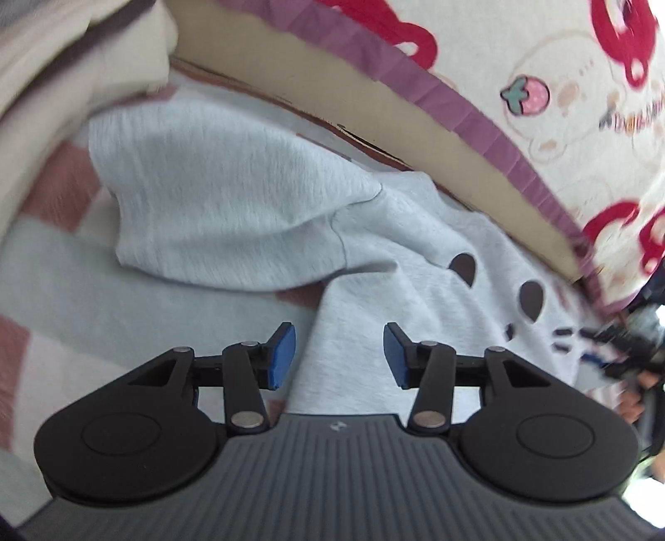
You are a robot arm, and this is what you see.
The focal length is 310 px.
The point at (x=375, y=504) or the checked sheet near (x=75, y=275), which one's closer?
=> the point at (x=375, y=504)
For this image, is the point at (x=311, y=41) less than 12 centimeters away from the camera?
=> no
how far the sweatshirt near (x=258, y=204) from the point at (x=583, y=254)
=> 70.0 centimeters
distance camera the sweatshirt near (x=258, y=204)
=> 16.3 centimeters
